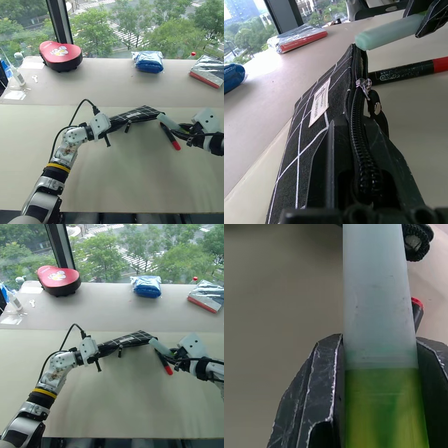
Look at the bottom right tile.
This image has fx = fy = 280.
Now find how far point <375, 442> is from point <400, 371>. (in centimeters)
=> 2.1cm
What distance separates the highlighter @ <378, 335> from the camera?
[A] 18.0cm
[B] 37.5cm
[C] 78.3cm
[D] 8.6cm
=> D
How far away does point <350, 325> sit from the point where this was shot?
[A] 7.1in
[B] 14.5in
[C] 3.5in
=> C
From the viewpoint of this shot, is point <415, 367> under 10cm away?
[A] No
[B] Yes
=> B
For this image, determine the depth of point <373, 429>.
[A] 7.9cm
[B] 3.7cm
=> A
